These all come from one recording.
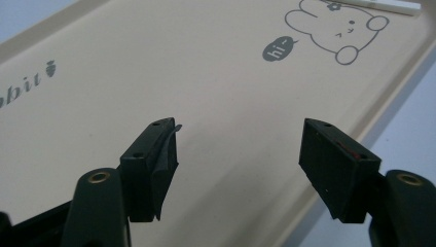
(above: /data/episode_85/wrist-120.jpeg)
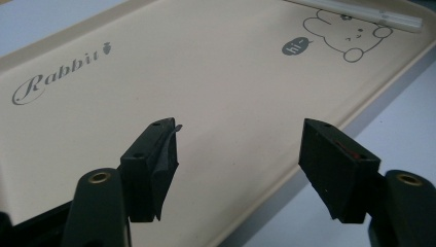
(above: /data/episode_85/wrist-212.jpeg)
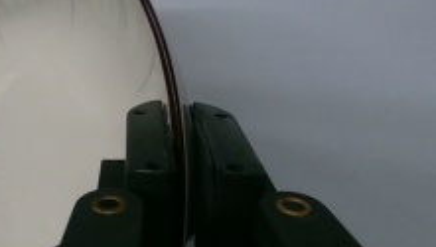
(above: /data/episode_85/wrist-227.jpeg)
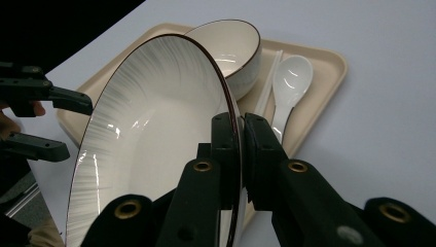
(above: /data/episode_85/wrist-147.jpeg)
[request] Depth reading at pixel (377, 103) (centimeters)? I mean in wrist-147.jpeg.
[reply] 21.7cm
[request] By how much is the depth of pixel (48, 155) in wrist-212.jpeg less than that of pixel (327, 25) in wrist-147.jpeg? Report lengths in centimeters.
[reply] 9.6cm
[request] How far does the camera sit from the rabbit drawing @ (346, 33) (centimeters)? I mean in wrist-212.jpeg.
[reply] 25.1cm
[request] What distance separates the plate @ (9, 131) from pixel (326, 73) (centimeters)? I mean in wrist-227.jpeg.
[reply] 13.9cm
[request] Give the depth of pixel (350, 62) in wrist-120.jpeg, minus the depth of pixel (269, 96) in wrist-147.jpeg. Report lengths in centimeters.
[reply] -5.9cm
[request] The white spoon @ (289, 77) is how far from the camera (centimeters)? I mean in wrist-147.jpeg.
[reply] 25.0cm
